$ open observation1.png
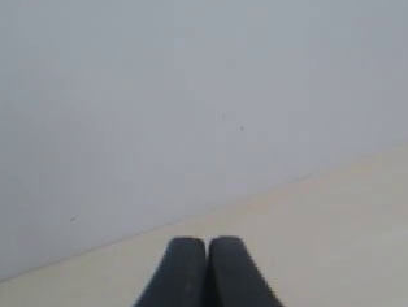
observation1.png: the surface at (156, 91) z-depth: 26 in.
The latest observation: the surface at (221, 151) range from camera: 28 in.
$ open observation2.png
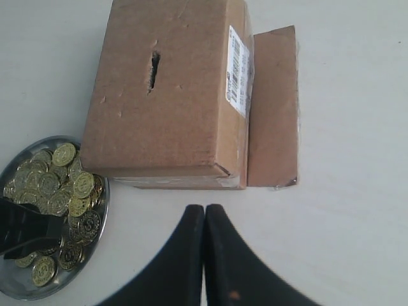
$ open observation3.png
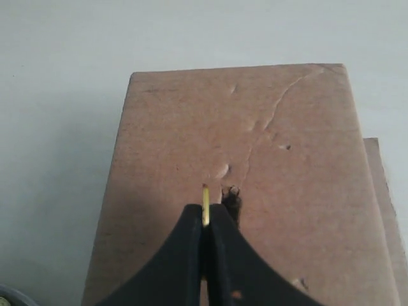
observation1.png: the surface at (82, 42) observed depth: 25 in.
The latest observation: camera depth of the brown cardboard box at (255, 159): 6 in.
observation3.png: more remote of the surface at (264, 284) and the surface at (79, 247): The surface at (79, 247).
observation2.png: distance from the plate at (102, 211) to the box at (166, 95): 7 in.
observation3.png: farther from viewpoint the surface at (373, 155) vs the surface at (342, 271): The surface at (373, 155).
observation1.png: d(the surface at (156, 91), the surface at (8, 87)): 6 in.
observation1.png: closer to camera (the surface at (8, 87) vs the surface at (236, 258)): The surface at (236, 258).
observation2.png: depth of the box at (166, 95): 11 in.
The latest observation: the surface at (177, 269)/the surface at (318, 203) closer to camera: The surface at (177, 269).
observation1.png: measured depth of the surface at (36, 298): 26 in.
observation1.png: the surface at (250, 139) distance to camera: 28 in.
